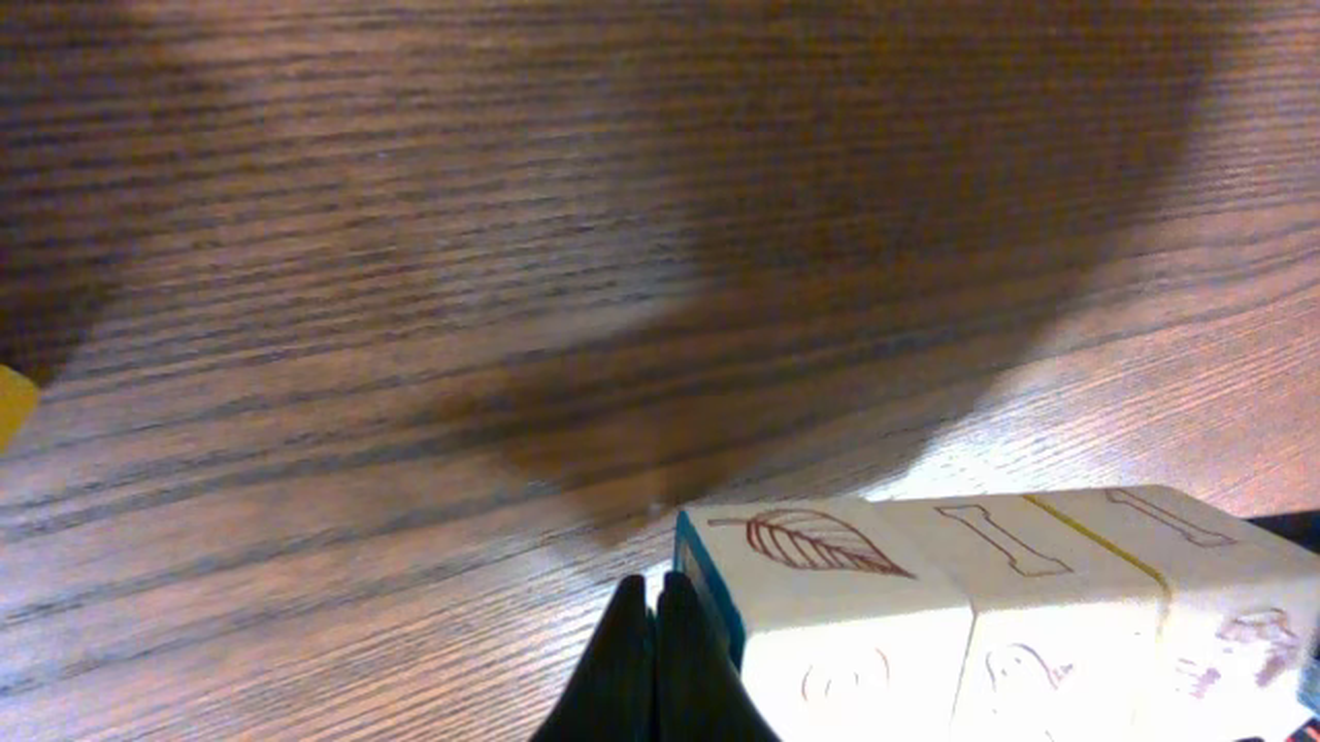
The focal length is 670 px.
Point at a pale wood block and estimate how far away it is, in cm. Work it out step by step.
Pixel: (840, 611)
Edge pixels: (717, 623), (969, 618)
Size in the image = sqrt((969 - 717)^2 + (623 - 618)^2) = 252 px
Actual size: about 3.1 cm
Depth = focal length * actual size / size in the image = 670 * 3.1 / 252 = 8.2 cm
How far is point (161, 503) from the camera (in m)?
0.077
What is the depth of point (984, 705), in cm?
8.7
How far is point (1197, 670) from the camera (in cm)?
9.5
